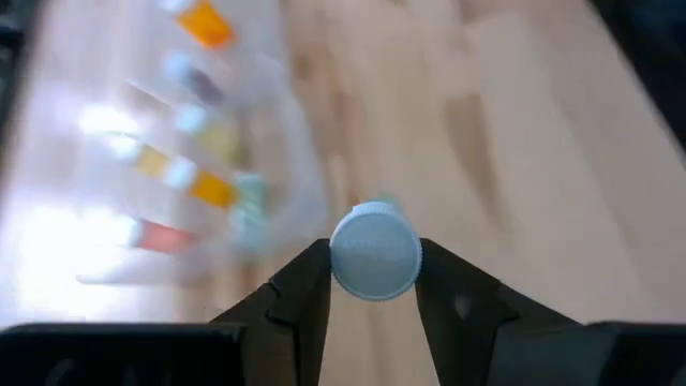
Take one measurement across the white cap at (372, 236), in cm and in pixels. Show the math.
True span: about 2.8 cm
Edge pixels: (366, 201), (384, 299)
Span in pixels = sqrt((384 - 366)^2 + (299 - 201)^2) = 100 px
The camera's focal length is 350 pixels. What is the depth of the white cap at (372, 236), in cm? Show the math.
Depth = focal length * true span / span in pixels = 350 * 2.8 / 100 = 9.8 cm
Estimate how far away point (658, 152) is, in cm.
24.3
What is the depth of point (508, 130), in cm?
28.1
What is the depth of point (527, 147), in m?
0.27
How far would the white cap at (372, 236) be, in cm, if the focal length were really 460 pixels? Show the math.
Depth = focal length * true span / span in pixels = 460 * 2.8 / 100 = 12.9 cm
